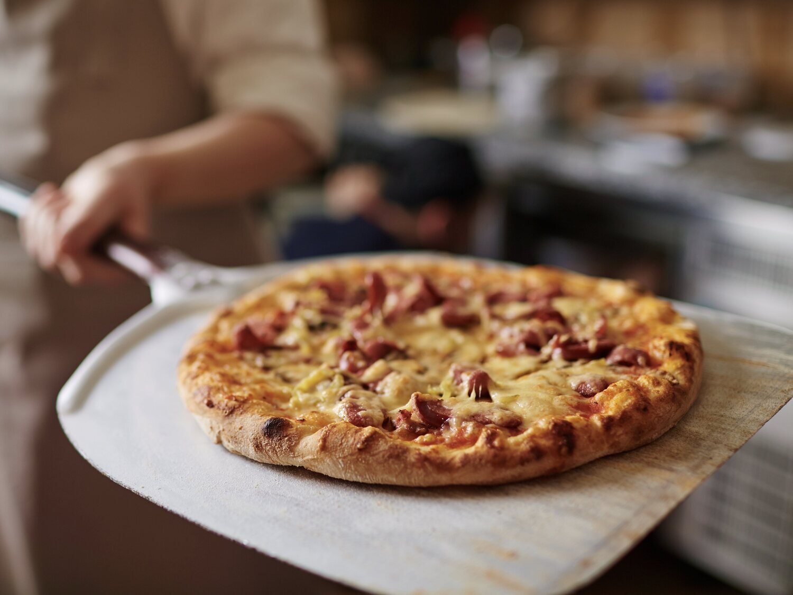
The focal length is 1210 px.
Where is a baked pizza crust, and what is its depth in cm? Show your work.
Location: (444, 463)
Edge pixels: (186, 403), (698, 383)
Apparent span = √((698 − 186)² + (403 − 383)²) = 512 px
True span ≈ 28.8 cm
Distance = focal length × true span ÷ apparent span = 1210 × 28.8 ÷ 512 = 68.1 cm
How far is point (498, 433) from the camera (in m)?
0.66
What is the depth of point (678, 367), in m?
0.71
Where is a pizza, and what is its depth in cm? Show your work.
Location: (440, 371)
Edge pixels: (178, 375), (698, 367)
Apparent span = √((698 − 178)² + (375 − 367)²) = 520 px
True span ≈ 31.8 cm
Distance = focal length × true span ÷ apparent span = 1210 × 31.8 ÷ 520 = 74.0 cm
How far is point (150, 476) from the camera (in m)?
0.67
